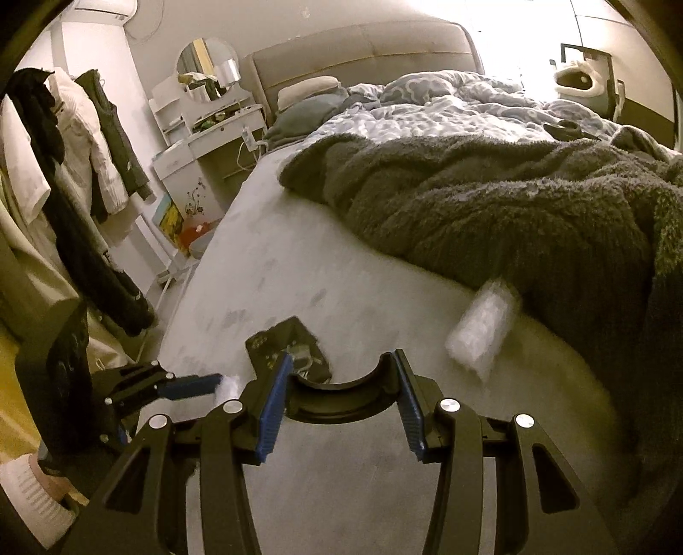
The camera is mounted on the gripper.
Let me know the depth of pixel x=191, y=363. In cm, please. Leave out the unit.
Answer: 23.9
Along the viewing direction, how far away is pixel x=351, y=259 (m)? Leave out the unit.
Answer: 0.282
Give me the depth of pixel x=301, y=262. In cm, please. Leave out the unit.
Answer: 30.7
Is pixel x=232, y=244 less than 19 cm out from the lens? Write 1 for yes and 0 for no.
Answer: 0
